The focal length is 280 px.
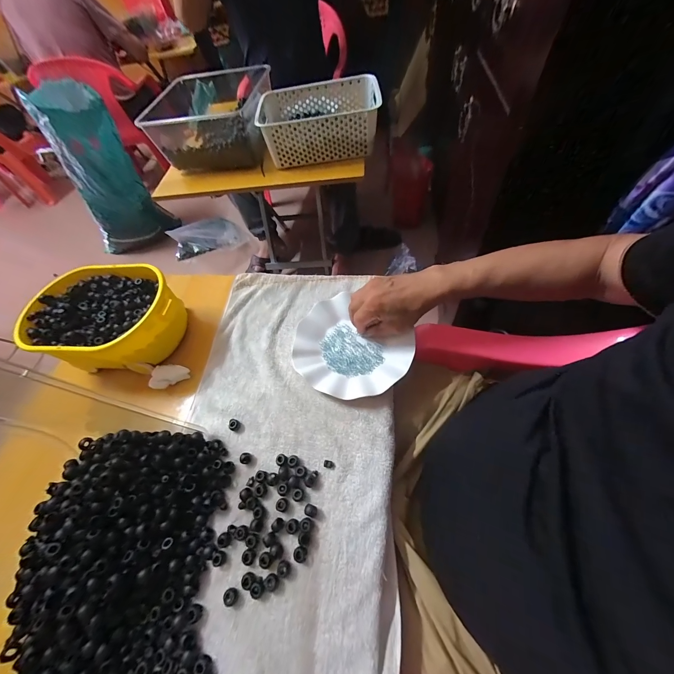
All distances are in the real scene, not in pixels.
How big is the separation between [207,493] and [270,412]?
0.123 m

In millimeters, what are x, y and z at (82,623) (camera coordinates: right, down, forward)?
(-253, 284, 282)

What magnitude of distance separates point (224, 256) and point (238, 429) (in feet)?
4.021

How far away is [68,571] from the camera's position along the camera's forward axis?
0.291m

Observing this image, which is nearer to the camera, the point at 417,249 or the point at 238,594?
the point at 238,594

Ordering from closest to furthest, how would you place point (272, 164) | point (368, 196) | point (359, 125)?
point (359, 125), point (272, 164), point (368, 196)

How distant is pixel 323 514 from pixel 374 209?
1.040 meters

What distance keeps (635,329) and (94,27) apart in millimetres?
2297

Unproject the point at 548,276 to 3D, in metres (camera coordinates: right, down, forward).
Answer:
(0.274, -0.079, 0.368)

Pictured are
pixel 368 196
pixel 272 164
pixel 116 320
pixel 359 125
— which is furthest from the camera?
pixel 368 196

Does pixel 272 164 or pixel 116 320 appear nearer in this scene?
pixel 116 320

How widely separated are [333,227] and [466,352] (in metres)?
0.853

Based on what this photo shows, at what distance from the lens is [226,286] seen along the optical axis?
571mm

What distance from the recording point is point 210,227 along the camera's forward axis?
1303 mm

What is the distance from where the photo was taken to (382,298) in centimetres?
37.7

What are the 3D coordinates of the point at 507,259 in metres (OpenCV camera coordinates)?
(0.229, -0.104, 0.380)

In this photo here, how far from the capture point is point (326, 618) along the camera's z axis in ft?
0.967

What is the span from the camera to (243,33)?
113.1 cm

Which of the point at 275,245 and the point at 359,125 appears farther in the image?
the point at 275,245

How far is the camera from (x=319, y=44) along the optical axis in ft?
3.904

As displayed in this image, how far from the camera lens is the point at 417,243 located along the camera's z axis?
1.192 m

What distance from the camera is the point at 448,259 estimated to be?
47.45 inches
